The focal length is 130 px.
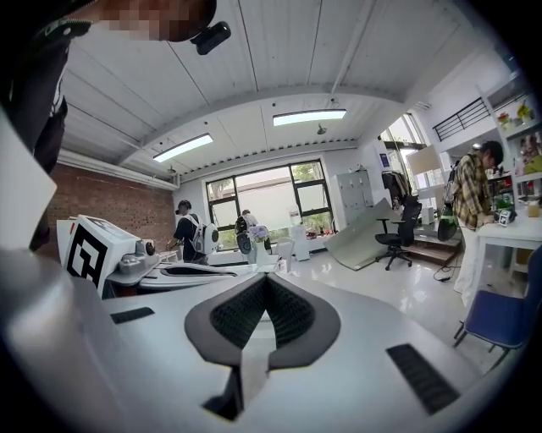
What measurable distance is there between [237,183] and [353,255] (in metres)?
3.464

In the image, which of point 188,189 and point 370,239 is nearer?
point 370,239

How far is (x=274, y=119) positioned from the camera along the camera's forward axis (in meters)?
1.650

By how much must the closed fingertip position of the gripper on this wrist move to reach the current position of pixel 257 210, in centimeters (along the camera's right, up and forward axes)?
(-30.1, 10.8, 356.7)

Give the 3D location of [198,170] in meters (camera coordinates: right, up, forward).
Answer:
(-2.033, 1.228, 3.424)

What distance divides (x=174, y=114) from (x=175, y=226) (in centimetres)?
321.7

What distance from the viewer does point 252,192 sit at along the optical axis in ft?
12.151

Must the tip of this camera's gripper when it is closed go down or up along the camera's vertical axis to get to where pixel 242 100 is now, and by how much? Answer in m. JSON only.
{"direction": "up", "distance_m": 1.588}

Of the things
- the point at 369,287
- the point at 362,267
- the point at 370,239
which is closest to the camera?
the point at 369,287

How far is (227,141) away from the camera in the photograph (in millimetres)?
2501

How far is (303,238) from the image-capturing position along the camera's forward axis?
2.923 m

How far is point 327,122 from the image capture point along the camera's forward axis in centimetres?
227.7

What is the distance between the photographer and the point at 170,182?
3.391 metres

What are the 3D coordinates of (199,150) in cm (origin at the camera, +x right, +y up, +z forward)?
(-154.6, 138.8, 255.5)

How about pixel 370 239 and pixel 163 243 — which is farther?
pixel 163 243

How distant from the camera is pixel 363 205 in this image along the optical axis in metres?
2.704

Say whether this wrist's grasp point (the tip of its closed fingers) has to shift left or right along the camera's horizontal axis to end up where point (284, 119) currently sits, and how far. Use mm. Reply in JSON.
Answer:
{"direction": "right", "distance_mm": 253}

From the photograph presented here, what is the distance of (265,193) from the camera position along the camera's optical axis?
3.675 metres

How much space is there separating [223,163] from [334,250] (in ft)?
11.521

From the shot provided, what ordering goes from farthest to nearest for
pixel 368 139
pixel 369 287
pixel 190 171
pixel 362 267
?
pixel 190 171 → pixel 368 139 → pixel 362 267 → pixel 369 287

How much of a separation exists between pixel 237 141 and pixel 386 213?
12.509ft

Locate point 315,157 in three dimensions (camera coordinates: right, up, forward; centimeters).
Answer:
(137.9, 157.4, 342.6)

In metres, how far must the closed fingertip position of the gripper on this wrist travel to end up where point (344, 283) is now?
2.079

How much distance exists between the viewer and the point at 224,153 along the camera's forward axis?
295.2 cm

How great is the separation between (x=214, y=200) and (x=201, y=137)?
7.621ft

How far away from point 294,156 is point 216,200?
2.636 meters

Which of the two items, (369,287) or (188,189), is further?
(188,189)
